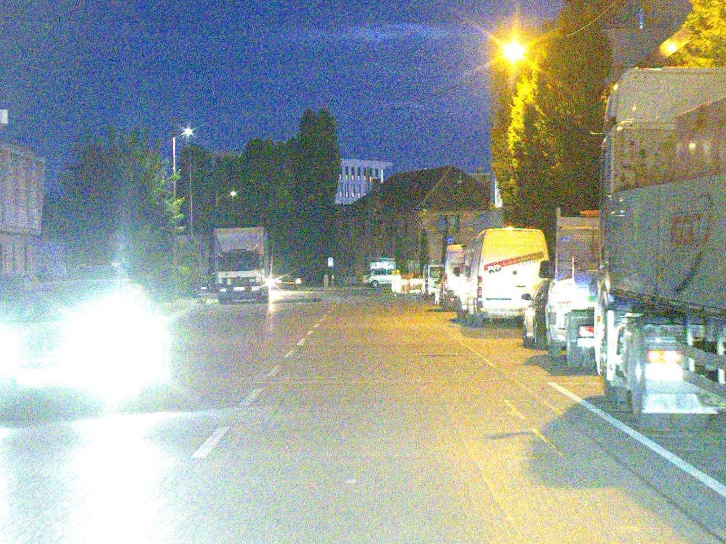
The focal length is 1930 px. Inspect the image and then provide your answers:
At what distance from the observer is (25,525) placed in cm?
1130

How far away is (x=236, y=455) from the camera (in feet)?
50.6

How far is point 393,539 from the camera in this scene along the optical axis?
10.7 m

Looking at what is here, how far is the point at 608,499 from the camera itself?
12.7 meters

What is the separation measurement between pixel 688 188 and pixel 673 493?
422 centimetres

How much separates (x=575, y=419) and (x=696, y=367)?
1.83 m

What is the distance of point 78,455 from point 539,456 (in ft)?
12.3

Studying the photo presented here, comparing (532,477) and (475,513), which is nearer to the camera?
(475,513)

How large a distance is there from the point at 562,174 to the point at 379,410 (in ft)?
146

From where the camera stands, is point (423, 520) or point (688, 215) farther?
point (688, 215)

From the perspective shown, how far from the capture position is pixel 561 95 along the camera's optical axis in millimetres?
64508

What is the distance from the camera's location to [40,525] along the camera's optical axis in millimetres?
11400

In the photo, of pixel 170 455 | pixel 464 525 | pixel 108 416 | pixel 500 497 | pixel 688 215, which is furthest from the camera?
pixel 108 416

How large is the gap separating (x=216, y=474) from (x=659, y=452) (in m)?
4.03

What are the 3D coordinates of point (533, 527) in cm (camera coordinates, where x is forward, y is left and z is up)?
(1129, -100, -149)

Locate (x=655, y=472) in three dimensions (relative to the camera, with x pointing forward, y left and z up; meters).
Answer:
(14.26, -2.16, -1.48)

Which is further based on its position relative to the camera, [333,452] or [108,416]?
[108,416]

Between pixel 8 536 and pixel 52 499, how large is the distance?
5.83 ft

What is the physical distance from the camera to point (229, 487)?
43.3 feet

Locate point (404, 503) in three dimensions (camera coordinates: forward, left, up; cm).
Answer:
(1240, -27, -148)

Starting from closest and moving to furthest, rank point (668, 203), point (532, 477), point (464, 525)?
point (464, 525)
point (532, 477)
point (668, 203)

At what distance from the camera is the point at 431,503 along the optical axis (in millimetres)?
12368

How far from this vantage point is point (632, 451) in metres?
15.8
